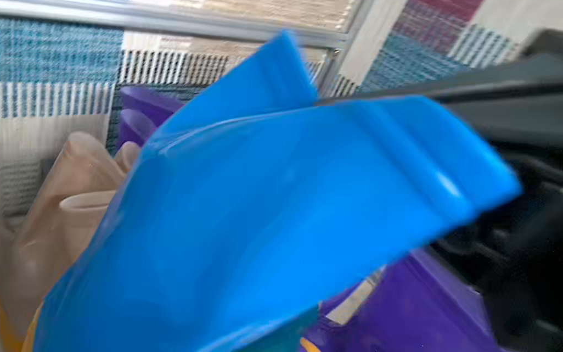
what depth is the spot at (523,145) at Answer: Approximately 0.135 m.
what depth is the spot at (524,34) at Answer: Approximately 0.782 m.
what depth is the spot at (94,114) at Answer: Approximately 0.619 m.
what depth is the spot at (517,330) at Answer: Approximately 0.154 m.
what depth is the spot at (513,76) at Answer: Approximately 0.147 m.
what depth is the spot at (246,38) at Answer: Approximately 0.775 m.
